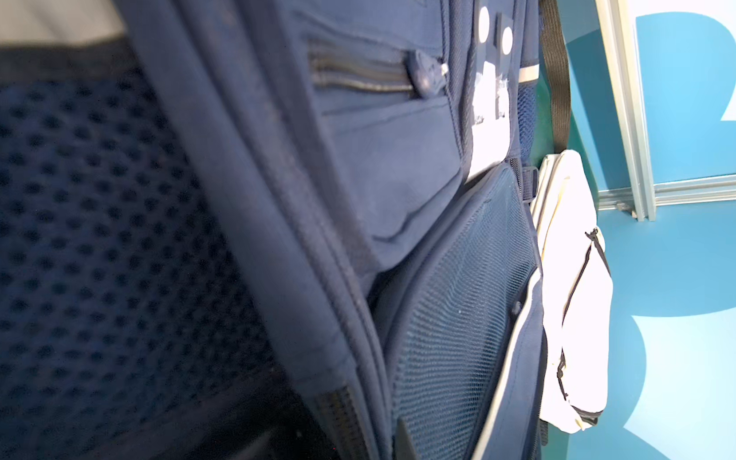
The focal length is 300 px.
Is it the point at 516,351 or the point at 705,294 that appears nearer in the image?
the point at 516,351

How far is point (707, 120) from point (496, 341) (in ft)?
2.00

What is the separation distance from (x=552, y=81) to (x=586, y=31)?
0.242 feet

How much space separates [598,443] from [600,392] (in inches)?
4.87

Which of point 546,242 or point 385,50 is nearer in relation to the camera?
point 385,50

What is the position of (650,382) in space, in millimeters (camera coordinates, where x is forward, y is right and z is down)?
(503, 498, 252)

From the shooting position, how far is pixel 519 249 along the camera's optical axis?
0.22 m

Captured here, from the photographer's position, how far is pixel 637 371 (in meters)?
0.52

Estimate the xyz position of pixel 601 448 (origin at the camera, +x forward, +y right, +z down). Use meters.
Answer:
(0.499, 0.411, 0.360)

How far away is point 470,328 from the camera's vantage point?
5.71 inches

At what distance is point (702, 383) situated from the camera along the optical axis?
47.0 centimetres

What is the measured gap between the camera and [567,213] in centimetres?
39.6

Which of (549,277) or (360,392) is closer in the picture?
(360,392)

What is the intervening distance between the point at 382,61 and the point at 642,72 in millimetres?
571

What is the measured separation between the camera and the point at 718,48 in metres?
0.40

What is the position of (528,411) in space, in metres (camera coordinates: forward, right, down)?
(0.208, 0.117, 0.124)

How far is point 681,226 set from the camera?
579 millimetres

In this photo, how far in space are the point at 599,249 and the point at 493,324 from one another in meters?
0.46

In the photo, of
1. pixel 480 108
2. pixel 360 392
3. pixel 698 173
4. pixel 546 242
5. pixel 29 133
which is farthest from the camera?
pixel 698 173

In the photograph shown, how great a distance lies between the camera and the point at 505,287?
19.0cm

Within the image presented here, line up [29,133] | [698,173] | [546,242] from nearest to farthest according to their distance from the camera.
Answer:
[29,133], [546,242], [698,173]

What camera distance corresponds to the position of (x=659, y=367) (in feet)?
1.66

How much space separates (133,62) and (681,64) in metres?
0.64
